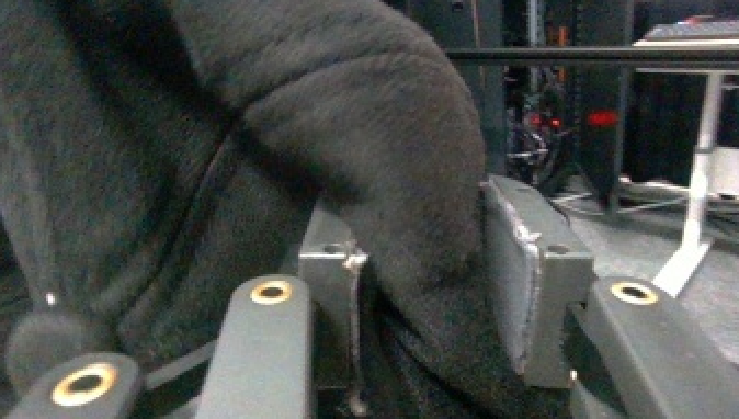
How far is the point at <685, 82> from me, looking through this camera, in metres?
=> 1.69
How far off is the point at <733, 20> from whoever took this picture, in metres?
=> 1.19
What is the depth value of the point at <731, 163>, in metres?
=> 1.39
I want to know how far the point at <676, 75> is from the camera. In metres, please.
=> 1.71
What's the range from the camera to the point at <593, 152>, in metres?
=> 1.77
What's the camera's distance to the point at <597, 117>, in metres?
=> 1.69
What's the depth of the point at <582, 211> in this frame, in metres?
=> 1.85
